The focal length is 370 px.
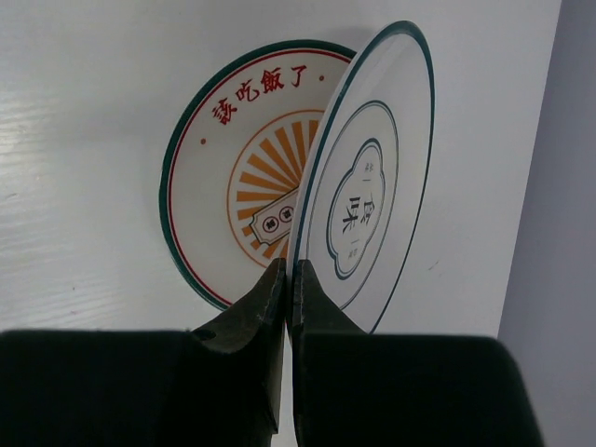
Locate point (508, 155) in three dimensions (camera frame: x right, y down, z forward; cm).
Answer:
(19.0, -6.1, 33.9)

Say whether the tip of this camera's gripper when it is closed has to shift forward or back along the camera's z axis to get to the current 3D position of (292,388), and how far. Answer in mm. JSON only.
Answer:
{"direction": "back", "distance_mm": 99}

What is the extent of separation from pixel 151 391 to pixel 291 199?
0.649 feet

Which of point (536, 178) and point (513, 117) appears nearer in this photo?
point (513, 117)

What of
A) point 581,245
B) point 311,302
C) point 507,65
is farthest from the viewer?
point 581,245

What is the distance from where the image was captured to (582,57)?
0.334 m

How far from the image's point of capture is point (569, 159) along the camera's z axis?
0.362 metres

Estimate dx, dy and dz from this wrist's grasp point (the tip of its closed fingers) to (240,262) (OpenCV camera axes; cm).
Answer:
(-3.4, 0.6, 7.2)

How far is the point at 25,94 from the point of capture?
0.160 meters

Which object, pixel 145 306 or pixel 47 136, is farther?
pixel 145 306

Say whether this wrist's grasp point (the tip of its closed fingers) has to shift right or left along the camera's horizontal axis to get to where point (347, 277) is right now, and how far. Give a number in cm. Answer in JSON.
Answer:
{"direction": "right", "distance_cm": 2.9}

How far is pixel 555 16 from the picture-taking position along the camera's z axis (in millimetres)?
310

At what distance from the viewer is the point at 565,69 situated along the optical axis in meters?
0.344

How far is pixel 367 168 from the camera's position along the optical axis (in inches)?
7.55

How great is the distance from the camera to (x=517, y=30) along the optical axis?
29.4 cm

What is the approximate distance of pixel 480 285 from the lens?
15.13 inches

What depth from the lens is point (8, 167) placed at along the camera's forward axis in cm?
16.5

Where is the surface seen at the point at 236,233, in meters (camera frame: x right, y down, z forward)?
(-0.041, 0.007, 0.214)

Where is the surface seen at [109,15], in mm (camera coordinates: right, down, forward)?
(-90, -94, 165)

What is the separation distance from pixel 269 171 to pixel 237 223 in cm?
3.6

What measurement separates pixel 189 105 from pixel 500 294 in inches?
15.16

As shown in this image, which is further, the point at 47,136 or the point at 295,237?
the point at 47,136

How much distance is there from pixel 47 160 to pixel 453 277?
33.5cm

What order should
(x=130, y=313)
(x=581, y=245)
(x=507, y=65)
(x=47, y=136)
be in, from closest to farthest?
(x=47, y=136) → (x=130, y=313) → (x=507, y=65) → (x=581, y=245)

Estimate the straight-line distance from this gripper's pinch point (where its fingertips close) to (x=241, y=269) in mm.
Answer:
82

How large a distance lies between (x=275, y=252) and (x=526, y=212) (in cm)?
32.3

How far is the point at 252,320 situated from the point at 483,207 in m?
0.320
